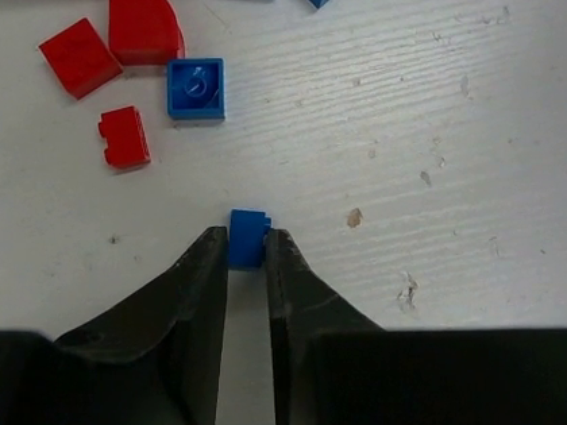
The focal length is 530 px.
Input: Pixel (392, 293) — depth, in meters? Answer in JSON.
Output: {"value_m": 0.157}
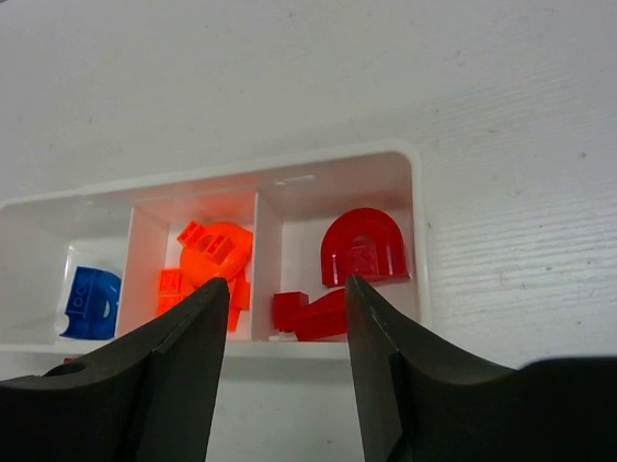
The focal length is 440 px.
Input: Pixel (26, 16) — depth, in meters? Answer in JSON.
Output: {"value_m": 0.451}
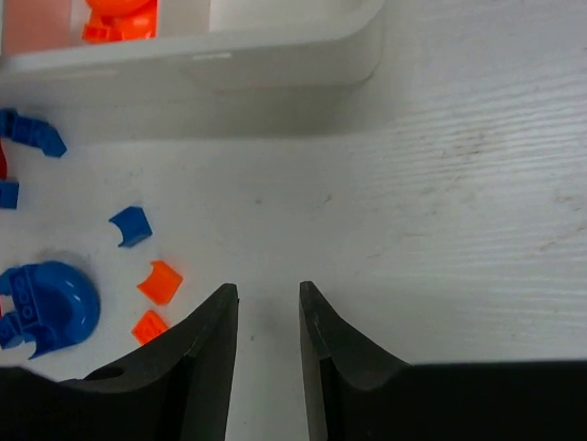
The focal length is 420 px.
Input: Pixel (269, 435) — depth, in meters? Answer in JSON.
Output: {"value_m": 0.189}
